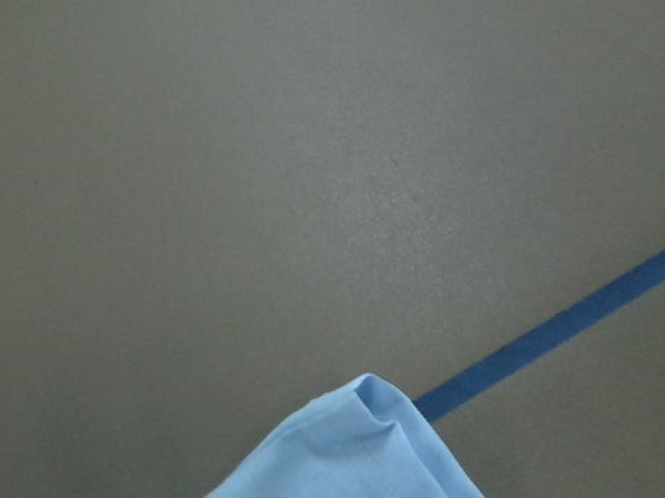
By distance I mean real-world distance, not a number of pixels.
The point at (297, 2) and the point at (3, 186) sit about 174 mm from each other.
A straight line from the point at (413, 305) to the point at (560, 54) would be 144 mm long.
The point at (445, 457) has a depth from the camera of 204 mm.
Measured in 3D, the distance from the point at (361, 138) to the point at (445, 457) is 146 mm.
The range from the camera to the point at (3, 186) is 310 mm.
Of the two, the point at (361, 138) and the point at (297, 2), the one nearest the camera is the point at (361, 138).
Looking at the point at (413, 305) and the point at (560, 54), the one further back is the point at (560, 54).
The camera sees the point at (652, 81) at a depth of 275 mm.
